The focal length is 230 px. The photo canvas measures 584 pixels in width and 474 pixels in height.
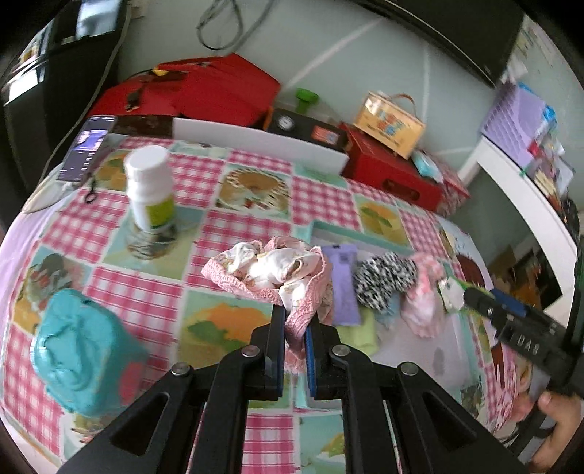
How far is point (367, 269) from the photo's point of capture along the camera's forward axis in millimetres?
257

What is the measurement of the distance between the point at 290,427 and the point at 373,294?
167 mm

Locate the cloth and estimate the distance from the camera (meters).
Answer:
[277, 274], 0.112 meters

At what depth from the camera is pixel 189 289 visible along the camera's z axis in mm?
220

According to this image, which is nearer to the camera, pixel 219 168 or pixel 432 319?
pixel 432 319

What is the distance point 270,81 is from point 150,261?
580 mm

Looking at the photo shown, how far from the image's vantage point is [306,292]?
0.105m

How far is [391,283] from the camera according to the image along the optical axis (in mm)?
257

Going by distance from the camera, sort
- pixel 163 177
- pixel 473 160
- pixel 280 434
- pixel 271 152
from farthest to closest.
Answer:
pixel 473 160 → pixel 271 152 → pixel 163 177 → pixel 280 434

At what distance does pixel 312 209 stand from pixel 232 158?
0.178m

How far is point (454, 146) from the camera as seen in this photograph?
26.38 inches

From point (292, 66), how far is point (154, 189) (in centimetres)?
62.3

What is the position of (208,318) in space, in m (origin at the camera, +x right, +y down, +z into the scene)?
(-0.083, 0.068, 0.208)

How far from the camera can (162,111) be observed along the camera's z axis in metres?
0.379

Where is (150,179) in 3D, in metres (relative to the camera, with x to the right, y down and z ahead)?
(-0.142, -0.072, 0.186)

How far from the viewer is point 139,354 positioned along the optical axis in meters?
0.140

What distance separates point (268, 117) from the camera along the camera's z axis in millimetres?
407

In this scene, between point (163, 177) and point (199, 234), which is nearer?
point (163, 177)
